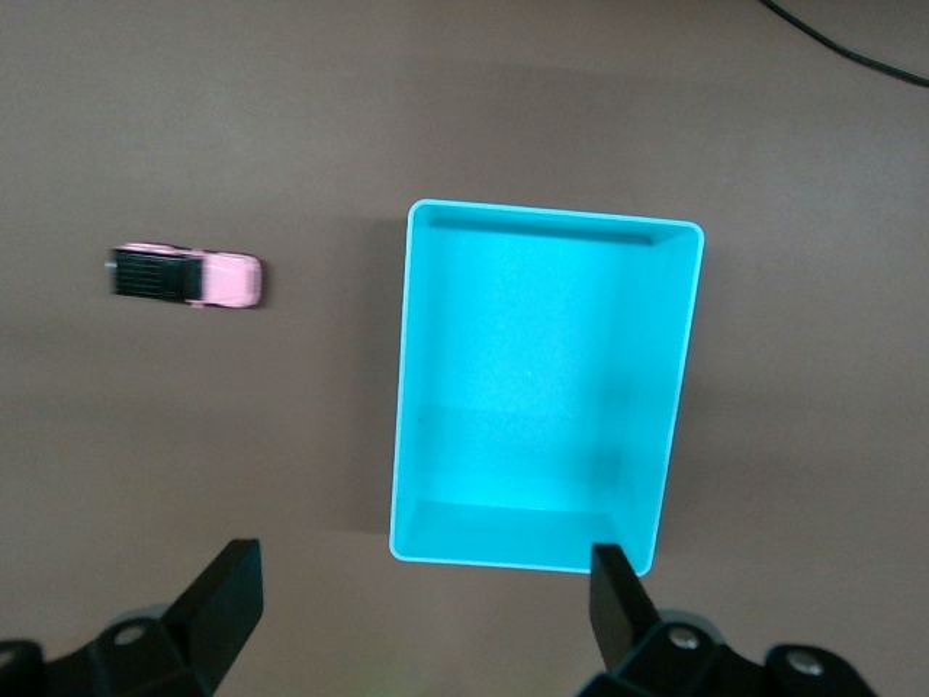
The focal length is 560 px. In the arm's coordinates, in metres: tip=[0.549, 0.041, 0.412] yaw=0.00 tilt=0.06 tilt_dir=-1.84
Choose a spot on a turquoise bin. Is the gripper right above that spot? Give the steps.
Turquoise bin: pixel (546, 318)
Going straight down, the gripper lands at: (459, 340)
Offset right in the picture ≈ 0.088 m
Offset up in the picture ≈ 0.021 m
Picture right, in the arm's axes = (cos(yaw), sin(yaw)) = (cos(0.00), sin(0.00)) = (1.000, 0.000)
Picture up, in the arm's axes = (-sin(yaw), cos(yaw)) = (0.000, 1.000)
Move = offset right × picture right + offset up × picture up = 0.088 × (1.000, 0.000) + 0.021 × (0.000, 1.000) = (0.088, 0.021) m
Target = tip + move = (0.549, 0.041) + (0.088, 0.021) = (0.637, 0.062) m
Length of the move = √(0.088² + 0.021²) = 0.090 m
Lined up (within 0.02 m)? 0.090 ≥ 0.02, so no
